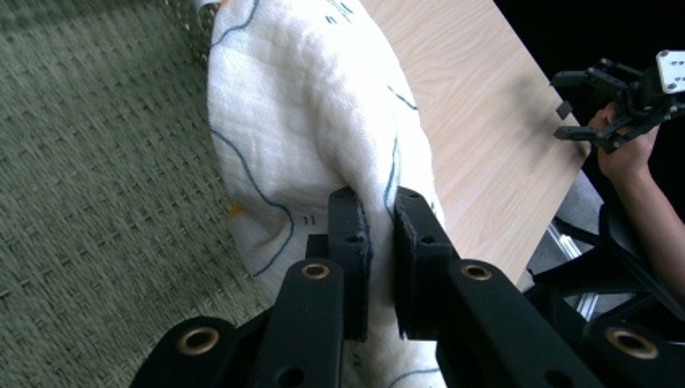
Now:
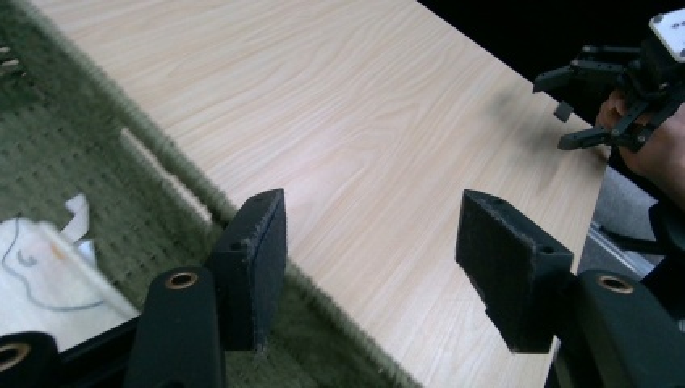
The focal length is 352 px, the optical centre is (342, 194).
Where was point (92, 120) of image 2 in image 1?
hidden
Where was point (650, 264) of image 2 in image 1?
[578, 250]
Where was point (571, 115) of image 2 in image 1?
[569, 114]
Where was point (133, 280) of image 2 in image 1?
hidden
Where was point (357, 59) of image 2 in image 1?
[413, 19]
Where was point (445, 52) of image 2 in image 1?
[484, 30]
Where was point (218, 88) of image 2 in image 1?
hidden
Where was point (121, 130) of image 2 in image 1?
hidden
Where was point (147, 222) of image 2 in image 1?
hidden
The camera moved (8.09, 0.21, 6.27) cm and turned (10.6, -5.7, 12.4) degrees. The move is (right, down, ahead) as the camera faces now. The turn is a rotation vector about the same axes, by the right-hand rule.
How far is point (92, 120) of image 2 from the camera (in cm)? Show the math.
Match in image 1: hidden, so can't triangulate
Depth by eye ≈ 21.2 cm
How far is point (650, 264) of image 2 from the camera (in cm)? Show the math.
Match in image 1: (578, 250)
Lens distortion: small
With the camera's turn undone = (578, 250) rotated by (-10.6, 5.7, -12.4) degrees = (657, 263)
Parallax in x = 657 − 650 = 7 px, too small to triangulate
Depth by eye ≈ 126.8 cm
